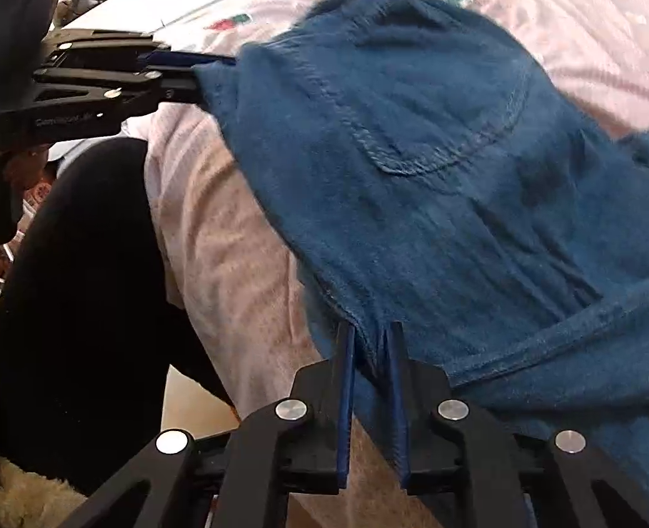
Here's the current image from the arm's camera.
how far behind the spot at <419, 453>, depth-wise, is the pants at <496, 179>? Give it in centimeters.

5.3 cm

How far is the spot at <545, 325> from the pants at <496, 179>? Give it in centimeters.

5.3 cm

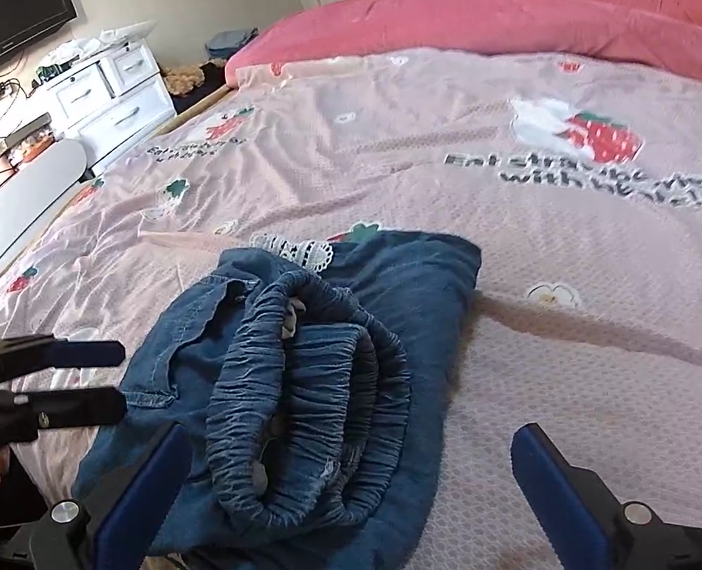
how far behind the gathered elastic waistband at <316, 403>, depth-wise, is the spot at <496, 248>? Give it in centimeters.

11.0 cm

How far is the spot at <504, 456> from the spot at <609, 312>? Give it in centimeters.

10.4 cm

